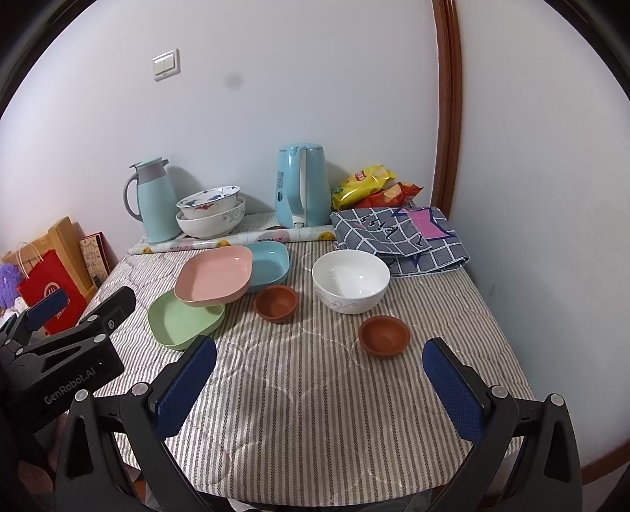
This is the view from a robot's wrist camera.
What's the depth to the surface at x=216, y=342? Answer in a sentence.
The surface at x=216, y=342 sits 13.5 inches from the camera.
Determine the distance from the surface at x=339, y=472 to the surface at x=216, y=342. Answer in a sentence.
A straight line from the surface at x=339, y=472 to the surface at x=216, y=342 would be 10.2 inches long.
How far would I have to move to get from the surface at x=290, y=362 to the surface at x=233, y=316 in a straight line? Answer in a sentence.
The Euclidean distance from the surface at x=290, y=362 to the surface at x=233, y=316 measures 5.4 inches.
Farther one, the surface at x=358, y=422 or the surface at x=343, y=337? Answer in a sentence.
Between the surface at x=358, y=422 and the surface at x=343, y=337, the more distant from the lens is the surface at x=343, y=337.
